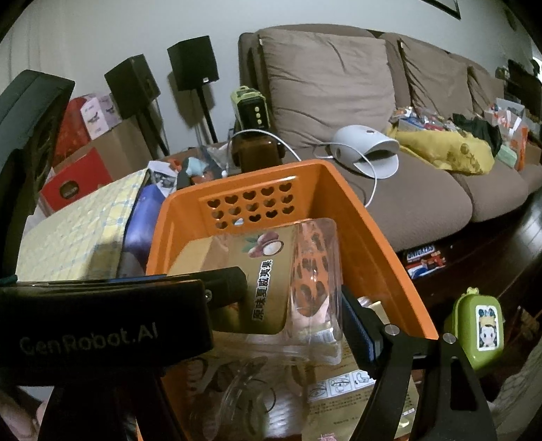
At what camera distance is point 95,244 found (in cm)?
20.7

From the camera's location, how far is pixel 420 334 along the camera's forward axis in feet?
0.345

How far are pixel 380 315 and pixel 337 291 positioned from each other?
10.0 cm

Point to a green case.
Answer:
[477,330]

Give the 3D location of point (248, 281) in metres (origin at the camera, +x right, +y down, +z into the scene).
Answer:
(-0.012, 0.033, 0.113)

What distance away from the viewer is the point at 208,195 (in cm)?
29.6

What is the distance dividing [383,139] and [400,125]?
283 millimetres

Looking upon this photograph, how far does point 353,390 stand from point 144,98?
0.934m

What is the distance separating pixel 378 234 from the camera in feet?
0.581

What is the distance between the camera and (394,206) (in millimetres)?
448

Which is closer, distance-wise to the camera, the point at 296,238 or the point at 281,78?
the point at 296,238

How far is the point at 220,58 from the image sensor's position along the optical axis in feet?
2.626

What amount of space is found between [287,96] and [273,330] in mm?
737

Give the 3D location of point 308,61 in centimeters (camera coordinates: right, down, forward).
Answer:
(13.8, -57.8, 61.9)

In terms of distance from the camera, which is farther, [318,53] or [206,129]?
[206,129]

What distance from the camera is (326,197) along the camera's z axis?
279mm

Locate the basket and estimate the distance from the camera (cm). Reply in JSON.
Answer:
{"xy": [378, 246], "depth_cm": 16.7}

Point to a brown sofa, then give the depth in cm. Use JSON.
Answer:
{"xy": [422, 198], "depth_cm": 45.6}

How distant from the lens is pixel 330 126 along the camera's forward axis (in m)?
0.669
